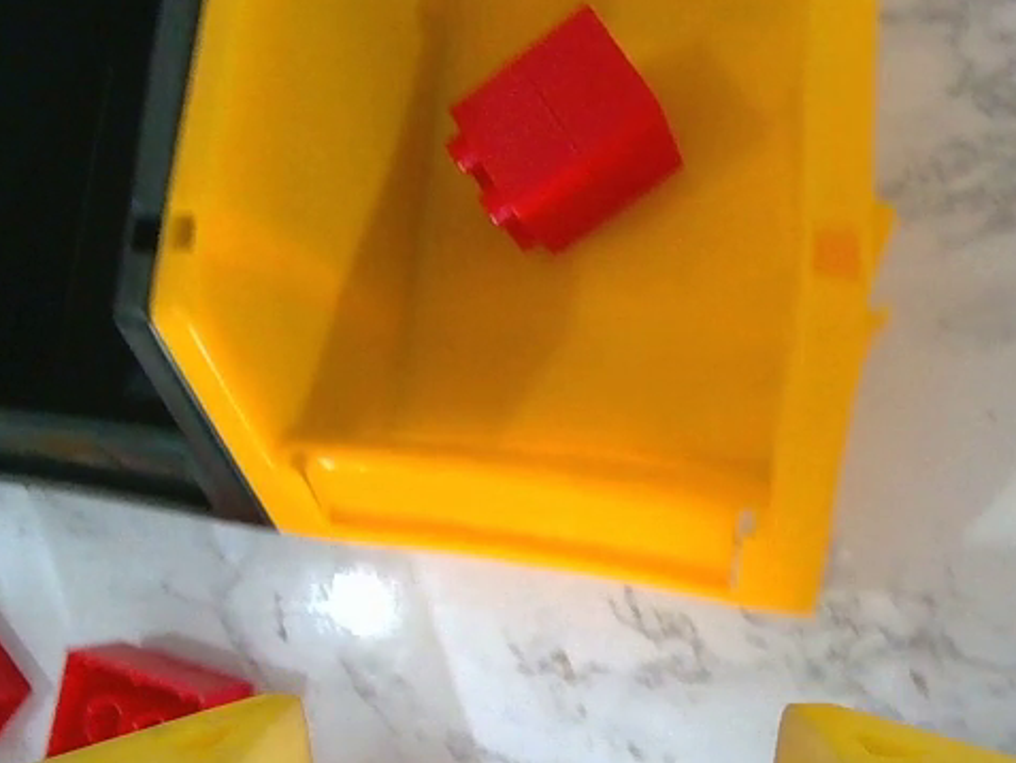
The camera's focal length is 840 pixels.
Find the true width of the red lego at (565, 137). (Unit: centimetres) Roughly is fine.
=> Probably around 4 cm.
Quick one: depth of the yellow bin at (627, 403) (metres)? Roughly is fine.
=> Roughly 0.20 m.
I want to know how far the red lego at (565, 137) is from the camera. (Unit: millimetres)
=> Estimated at 180 mm.
